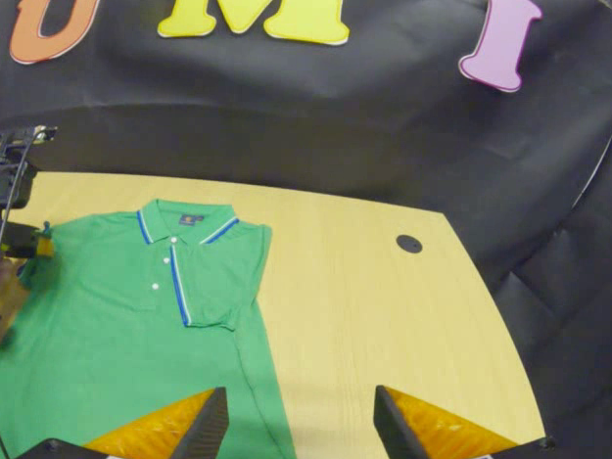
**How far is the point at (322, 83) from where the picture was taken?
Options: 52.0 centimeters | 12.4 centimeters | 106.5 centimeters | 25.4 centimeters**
52.0 centimeters

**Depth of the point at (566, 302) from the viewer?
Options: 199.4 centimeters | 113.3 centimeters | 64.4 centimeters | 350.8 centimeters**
64.4 centimeters

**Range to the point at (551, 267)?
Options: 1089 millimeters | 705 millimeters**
705 millimeters

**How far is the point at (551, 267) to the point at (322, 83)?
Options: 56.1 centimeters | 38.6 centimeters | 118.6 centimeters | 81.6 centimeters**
81.6 centimeters

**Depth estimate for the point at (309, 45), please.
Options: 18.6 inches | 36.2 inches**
18.6 inches

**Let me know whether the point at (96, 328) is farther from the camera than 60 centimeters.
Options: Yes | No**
No

